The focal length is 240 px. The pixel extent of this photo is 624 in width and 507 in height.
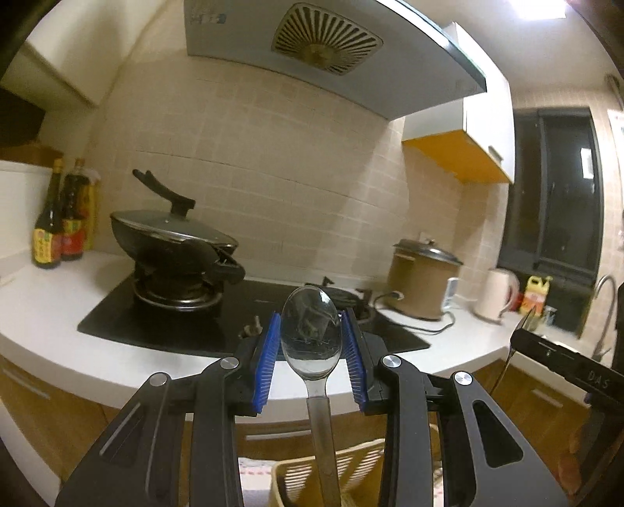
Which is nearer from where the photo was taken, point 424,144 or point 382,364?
point 382,364

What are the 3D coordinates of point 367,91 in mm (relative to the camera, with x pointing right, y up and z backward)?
(213, 627, -723)

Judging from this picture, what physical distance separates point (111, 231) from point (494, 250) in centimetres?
180.3

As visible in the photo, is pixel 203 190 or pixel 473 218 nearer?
pixel 203 190

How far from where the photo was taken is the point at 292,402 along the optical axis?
272 millimetres

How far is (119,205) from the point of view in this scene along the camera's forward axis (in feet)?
1.940

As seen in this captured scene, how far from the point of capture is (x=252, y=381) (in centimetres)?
7.5

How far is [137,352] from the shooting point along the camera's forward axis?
0.251 m

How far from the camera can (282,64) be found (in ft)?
2.079

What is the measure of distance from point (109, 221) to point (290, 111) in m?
0.738

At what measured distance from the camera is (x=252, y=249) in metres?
0.807

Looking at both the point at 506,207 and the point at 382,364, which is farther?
the point at 506,207

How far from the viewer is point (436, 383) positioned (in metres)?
0.071

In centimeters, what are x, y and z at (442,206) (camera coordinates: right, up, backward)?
(69.5, 27.8, -111.1)

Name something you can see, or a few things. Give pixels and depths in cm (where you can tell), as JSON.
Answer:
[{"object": "range hood", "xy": [324, 47]}, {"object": "beige slotted basket", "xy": [353, 464]}, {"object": "steel spoon", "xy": [311, 343], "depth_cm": 11.0}, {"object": "lidded black wok", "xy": [172, 238], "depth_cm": 33.8}]

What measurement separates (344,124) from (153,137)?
69.7 centimetres

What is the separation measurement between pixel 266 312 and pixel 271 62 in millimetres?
818

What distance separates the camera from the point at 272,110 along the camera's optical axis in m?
0.715
